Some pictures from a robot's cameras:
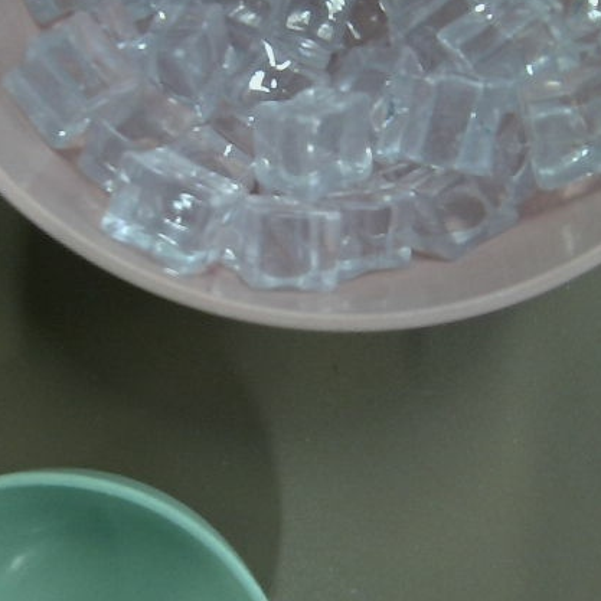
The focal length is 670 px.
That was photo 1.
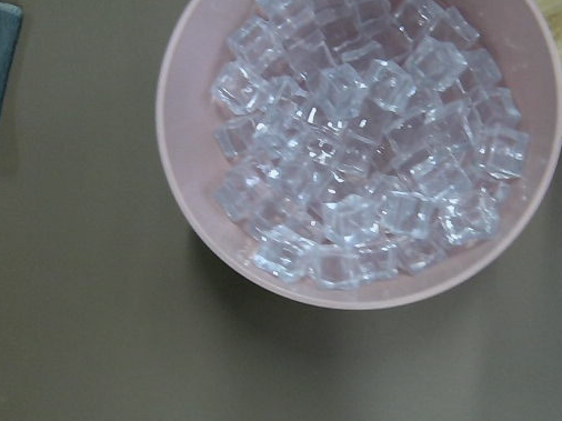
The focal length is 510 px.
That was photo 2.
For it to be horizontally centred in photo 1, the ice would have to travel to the right.
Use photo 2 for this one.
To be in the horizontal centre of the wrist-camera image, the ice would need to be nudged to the left.
